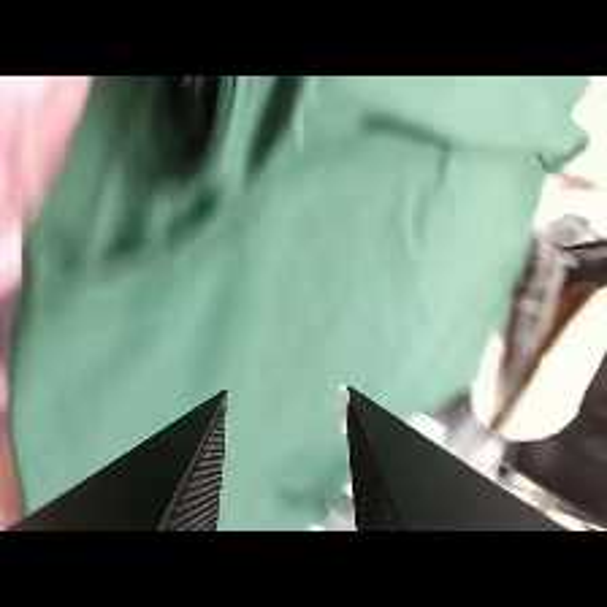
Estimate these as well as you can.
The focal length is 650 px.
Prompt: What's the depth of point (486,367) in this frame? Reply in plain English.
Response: 859 mm or so.

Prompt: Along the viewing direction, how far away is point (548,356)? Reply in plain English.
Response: Looks like 979 mm.

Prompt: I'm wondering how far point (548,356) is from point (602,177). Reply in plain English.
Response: Looks like 287 mm.

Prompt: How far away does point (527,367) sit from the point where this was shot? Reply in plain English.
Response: 1009 mm, roughly.

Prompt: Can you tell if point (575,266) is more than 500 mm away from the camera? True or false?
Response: true

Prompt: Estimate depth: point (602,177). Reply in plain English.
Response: 993 mm from the camera.

